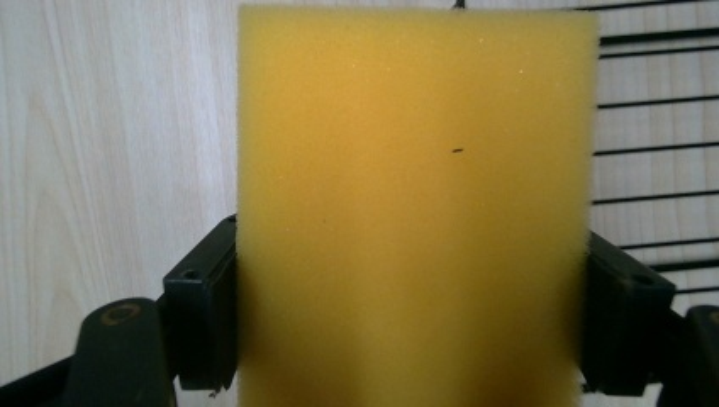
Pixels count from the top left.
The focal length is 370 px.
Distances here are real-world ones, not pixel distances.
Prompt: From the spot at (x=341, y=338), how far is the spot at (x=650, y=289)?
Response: 5.7 centimetres.

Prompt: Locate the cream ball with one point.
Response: Cream ball not visible.

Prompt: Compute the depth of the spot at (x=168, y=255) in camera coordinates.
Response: 16.3 centimetres.

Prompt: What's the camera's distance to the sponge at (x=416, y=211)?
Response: 6.9 centimetres.

